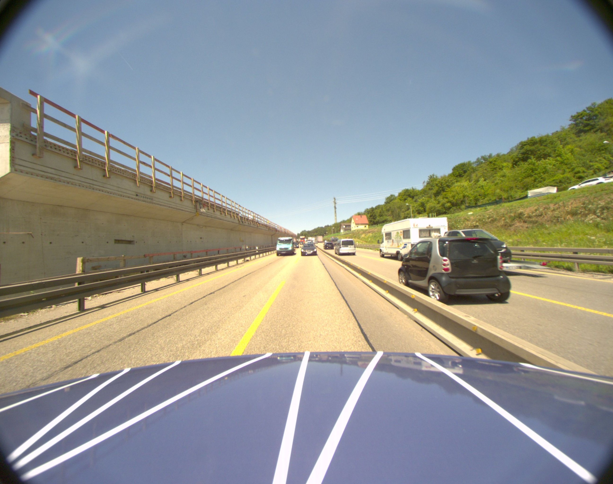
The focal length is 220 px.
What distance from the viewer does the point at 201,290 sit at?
7.98 m

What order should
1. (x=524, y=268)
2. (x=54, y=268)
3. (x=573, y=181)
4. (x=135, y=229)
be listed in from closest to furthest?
(x=524, y=268) < (x=54, y=268) < (x=135, y=229) < (x=573, y=181)

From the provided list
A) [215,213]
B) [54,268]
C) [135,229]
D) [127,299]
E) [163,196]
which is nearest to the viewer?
[127,299]

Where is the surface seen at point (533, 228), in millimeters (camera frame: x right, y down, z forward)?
(26263, -1860, 25083)

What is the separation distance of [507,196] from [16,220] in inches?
2824

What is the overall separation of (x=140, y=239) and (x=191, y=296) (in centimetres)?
788

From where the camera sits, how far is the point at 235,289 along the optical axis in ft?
26.3

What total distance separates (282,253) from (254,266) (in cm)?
952

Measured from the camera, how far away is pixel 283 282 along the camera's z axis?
9052 mm

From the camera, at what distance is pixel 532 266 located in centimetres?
348

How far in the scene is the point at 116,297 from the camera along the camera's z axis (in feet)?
24.0

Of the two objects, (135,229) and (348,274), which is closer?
(348,274)

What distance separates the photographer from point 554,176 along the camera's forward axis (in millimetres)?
45703

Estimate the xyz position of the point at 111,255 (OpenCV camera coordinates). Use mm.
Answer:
(-9600, 524, 10507)

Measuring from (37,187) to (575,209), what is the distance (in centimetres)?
4043

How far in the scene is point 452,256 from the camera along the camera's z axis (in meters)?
4.48

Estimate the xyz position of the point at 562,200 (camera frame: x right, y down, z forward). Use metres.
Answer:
(30.73, -5.25, 25.94)

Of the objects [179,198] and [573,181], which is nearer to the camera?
[179,198]

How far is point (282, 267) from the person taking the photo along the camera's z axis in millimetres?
14437

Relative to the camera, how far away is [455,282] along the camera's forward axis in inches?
217

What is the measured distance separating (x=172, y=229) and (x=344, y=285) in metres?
13.4

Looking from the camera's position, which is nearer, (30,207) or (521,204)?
(30,207)

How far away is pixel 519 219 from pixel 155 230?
3940cm
